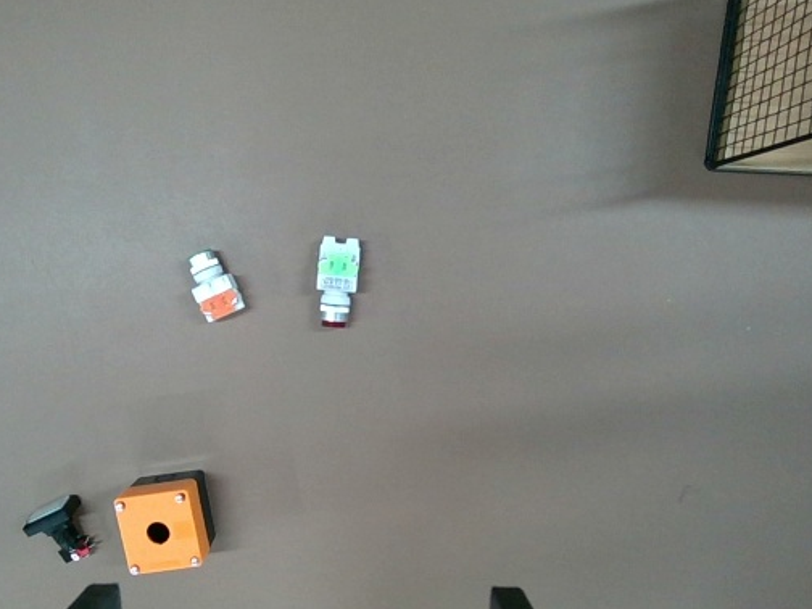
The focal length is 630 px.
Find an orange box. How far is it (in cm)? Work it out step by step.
Position in the image: (166, 526)
Edges: (119, 529), (210, 516)
Apparent size = sqrt((210 - 119)**2 + (529 - 516)**2) = 92 px
Actual size ~ 8.5 cm
Distance = focal length * actual size / apparent size = 630 * 8.5 / 92 = 58.2 cm
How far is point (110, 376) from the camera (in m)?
0.622
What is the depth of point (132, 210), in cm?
59.4
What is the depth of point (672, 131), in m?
0.581
